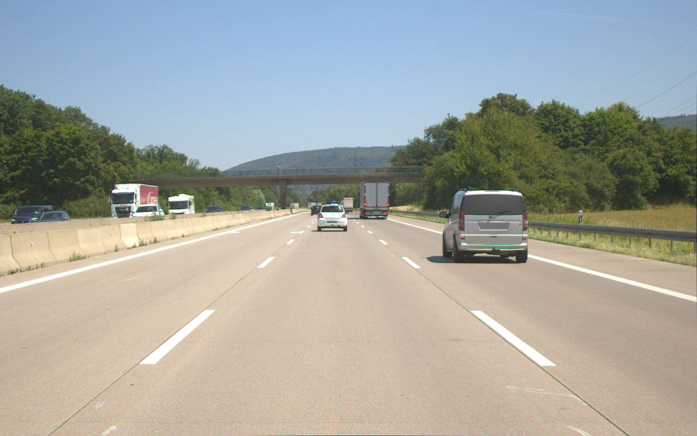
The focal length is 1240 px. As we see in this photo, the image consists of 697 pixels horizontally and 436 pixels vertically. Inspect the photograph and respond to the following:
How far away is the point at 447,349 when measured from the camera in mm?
13123

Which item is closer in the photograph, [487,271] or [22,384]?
[22,384]

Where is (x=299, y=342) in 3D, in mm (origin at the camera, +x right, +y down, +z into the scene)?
(-514, 1412, 13701)

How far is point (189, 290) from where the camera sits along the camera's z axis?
2185cm

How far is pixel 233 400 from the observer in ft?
31.6

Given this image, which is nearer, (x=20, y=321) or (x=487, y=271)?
(x=20, y=321)

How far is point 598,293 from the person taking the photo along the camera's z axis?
840 inches

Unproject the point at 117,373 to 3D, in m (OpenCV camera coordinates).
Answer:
(-2.07, 1.44, 11.23)

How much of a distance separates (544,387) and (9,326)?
7.68 meters

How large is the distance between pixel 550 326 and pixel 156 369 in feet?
19.8

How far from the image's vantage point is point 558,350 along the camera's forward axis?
13108 mm

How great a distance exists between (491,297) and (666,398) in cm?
1054

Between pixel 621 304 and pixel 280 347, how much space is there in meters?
7.78

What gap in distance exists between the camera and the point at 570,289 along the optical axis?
73.5ft

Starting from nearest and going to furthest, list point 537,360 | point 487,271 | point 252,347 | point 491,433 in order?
point 491,433 < point 537,360 < point 252,347 < point 487,271

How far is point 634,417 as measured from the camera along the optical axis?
903 centimetres

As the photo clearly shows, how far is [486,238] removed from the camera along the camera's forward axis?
3058 centimetres

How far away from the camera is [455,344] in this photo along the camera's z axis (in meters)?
13.7

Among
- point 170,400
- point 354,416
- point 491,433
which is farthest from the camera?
point 170,400

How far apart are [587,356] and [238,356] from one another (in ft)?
11.6

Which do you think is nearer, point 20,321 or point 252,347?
point 252,347

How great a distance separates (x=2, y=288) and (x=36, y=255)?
258 inches

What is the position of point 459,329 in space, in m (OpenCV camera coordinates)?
(1.39, 1.41, 15.23)
